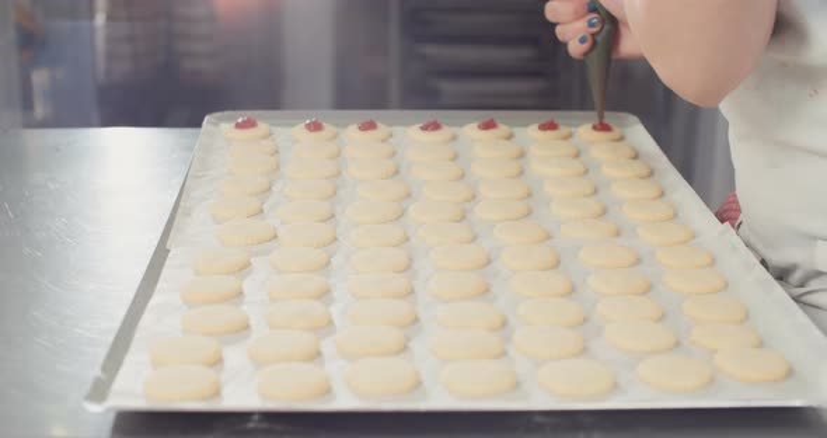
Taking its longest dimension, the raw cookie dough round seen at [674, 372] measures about 0.04 m.
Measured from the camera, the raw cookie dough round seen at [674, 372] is 1.01 m away.
